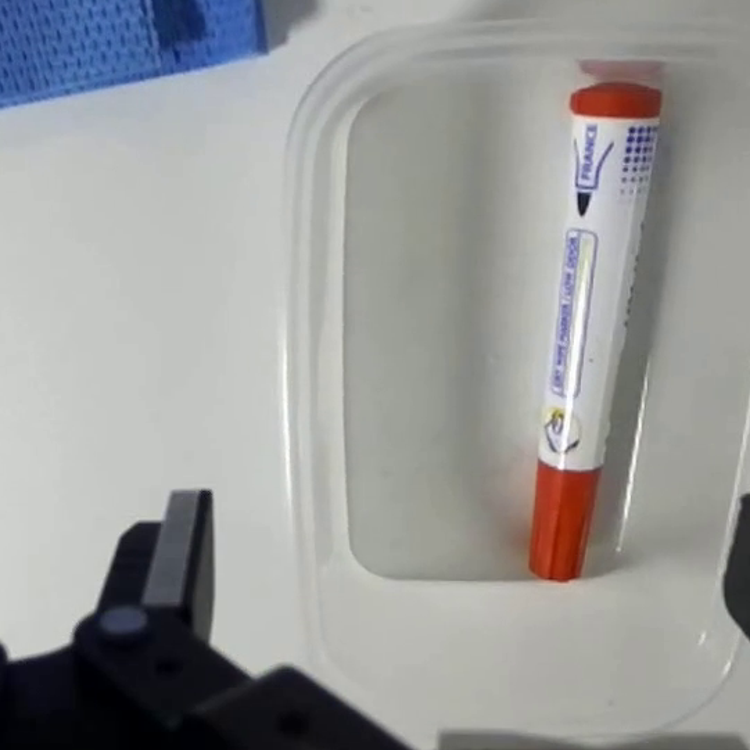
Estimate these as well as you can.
Is the measured width of the marker at x=617, y=107 below 3cm? Return JSON.
=> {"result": true}
If we moved the marker at x=617, y=107 instead of the camera, which way sideways would it need to go to be horizontally centred in the photo? Return JSON.
=> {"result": "left"}
